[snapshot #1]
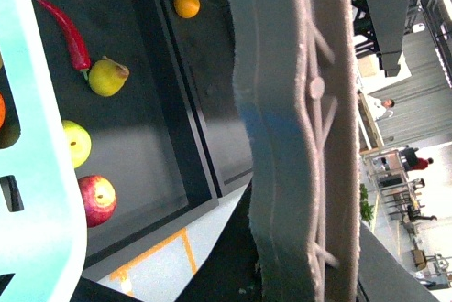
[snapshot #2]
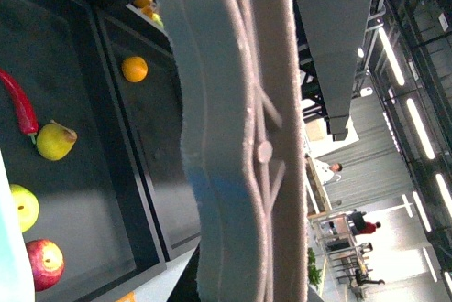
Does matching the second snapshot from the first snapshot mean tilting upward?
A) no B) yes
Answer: B
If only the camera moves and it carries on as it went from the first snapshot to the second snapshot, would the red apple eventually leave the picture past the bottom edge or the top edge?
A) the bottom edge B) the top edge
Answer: A
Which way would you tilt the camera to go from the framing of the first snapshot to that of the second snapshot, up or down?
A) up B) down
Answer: A
